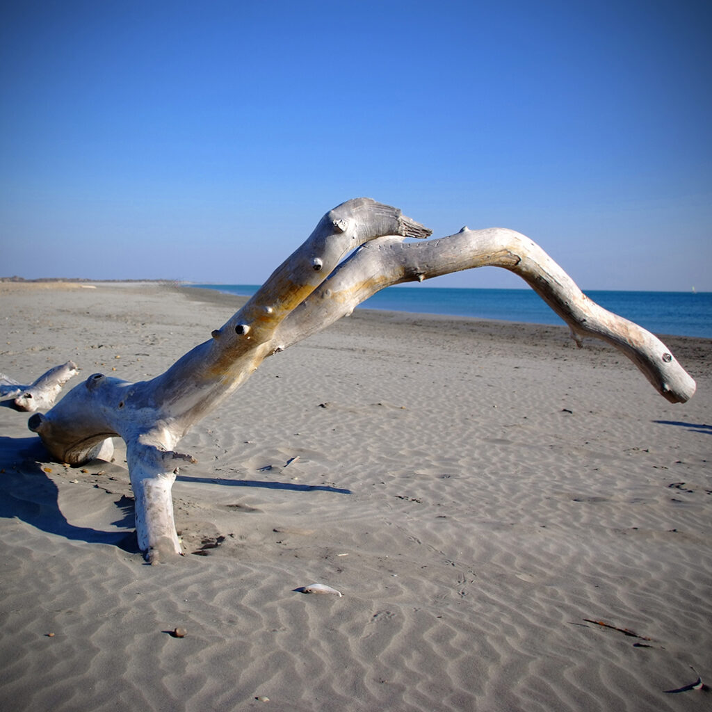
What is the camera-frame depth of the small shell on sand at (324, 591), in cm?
329.1
